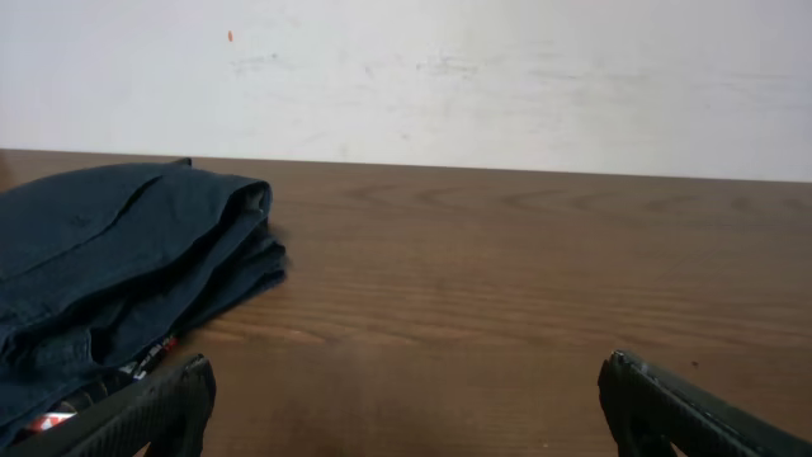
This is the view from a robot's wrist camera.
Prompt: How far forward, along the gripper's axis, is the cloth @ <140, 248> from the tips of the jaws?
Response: About 18.3 centimetres

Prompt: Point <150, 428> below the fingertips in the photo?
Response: Yes

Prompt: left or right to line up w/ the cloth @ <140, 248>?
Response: Left

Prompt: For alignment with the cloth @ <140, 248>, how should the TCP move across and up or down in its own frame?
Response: Left: 19.1 centimetres / down: 6.7 centimetres

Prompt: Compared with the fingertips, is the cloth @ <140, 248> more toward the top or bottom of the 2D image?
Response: Top

